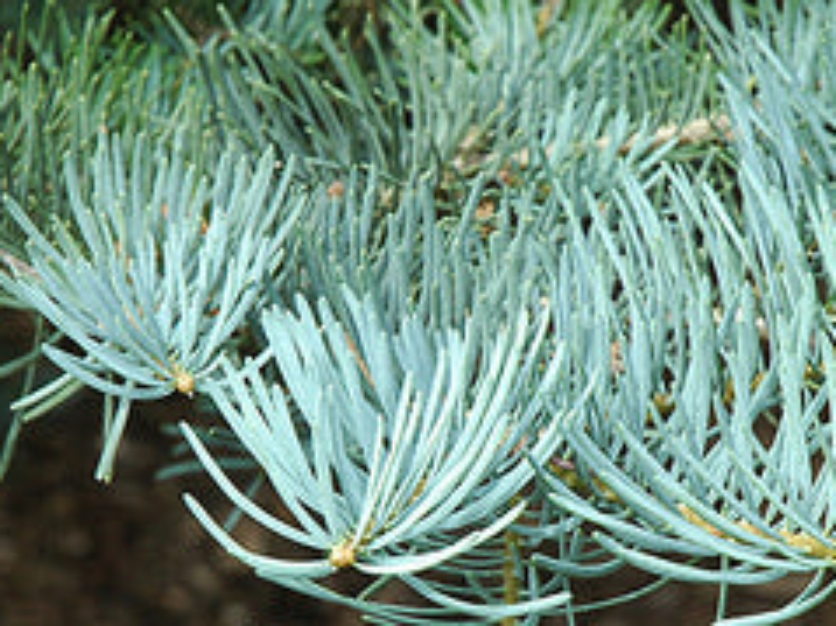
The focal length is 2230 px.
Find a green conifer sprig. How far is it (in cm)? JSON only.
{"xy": [148, 274], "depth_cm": 44.3}
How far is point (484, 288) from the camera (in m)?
0.460
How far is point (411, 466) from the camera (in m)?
0.404
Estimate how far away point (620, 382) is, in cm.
43.7
